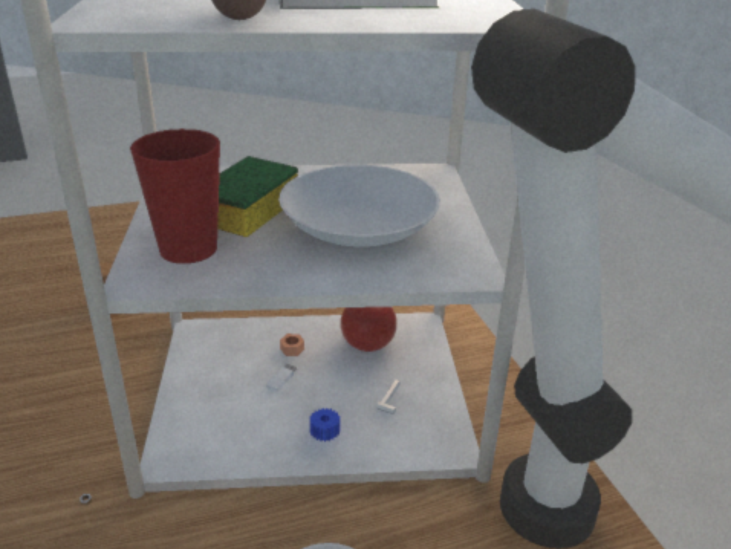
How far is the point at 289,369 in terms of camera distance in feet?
2.642

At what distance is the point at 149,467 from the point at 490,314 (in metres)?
1.815

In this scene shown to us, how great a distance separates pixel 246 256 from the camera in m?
0.621

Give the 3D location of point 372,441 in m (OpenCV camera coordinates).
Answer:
(0.007, 0.170, 0.723)

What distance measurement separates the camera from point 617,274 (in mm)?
2621

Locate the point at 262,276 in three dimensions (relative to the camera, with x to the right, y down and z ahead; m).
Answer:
(-0.087, 0.001, 0.595)

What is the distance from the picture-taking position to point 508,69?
0.406 meters

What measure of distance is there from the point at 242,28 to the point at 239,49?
1.6cm

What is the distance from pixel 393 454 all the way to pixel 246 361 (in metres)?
0.217

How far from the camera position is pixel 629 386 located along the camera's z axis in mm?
2097

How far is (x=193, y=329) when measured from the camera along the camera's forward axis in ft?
2.865

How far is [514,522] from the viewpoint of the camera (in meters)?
0.642

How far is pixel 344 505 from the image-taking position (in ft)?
2.198

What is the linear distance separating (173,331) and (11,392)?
189mm

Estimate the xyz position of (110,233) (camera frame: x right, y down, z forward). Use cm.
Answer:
(-39.8, -6.4, 109.7)

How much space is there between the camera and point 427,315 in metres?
0.910

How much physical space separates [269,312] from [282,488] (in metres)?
0.293
